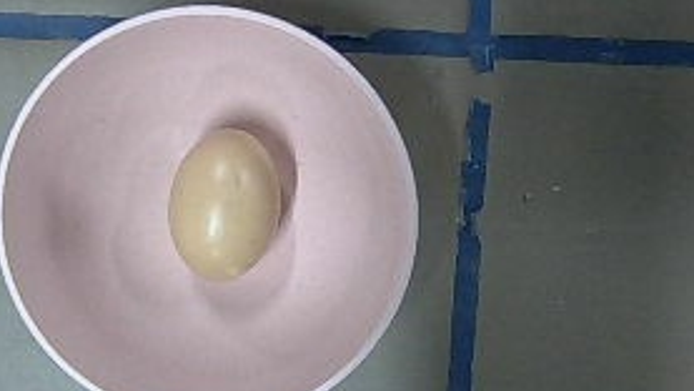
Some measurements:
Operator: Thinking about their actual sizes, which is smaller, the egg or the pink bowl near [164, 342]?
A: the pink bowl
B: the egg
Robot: B
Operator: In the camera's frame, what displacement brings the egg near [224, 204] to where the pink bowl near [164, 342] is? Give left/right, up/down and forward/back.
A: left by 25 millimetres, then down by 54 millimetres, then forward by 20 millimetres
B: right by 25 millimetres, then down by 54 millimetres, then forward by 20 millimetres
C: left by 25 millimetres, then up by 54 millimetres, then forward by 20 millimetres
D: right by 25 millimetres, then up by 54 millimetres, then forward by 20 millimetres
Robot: A
